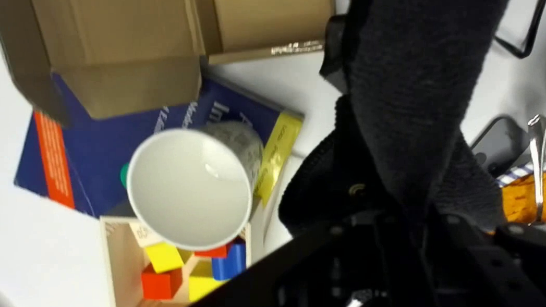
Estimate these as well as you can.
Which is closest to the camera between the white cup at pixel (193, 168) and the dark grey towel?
The dark grey towel.
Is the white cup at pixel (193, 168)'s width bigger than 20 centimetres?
Nope.
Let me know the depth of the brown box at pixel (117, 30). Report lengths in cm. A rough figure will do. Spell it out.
Twenty-nine centimetres.
